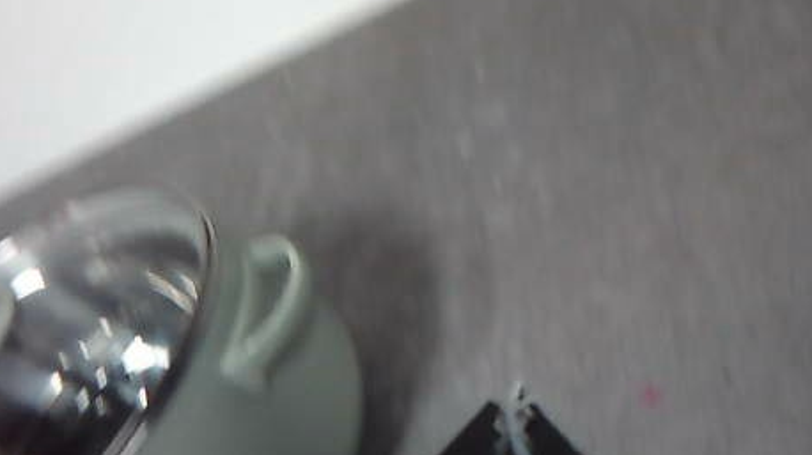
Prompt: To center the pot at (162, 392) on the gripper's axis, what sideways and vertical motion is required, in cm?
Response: Left 14.1 centimeters, down 9.1 centimeters.

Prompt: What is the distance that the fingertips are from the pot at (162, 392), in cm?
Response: 23.5 centimeters.

